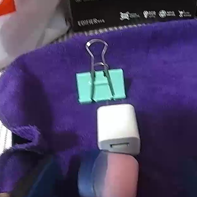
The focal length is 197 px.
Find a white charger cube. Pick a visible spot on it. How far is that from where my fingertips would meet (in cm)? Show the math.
Where the fingertips would meet: pixel (121, 156), depth: about 13.1 cm
White charger cube: pixel (118, 128), depth: about 12.7 cm
Ahead = object depth - fingertip depth = 12.7 - 13.1 = -0.4 cm
Right of the fingertips: about -0.2 cm
Down from the fingertips: about -2.0 cm
Straight-line distance = sqrt(ahead^2 + right^2 + down^2) = sqrt((-0.4)^2 + (-0.2)^2 + (-2.0)^2) = 2.0 cm
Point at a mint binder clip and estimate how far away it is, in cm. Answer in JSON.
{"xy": [101, 86], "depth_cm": 17.3}
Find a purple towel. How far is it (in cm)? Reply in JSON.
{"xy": [183, 88], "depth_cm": 18.7}
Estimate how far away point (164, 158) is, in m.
0.137
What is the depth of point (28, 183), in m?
0.079
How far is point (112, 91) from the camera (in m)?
0.174
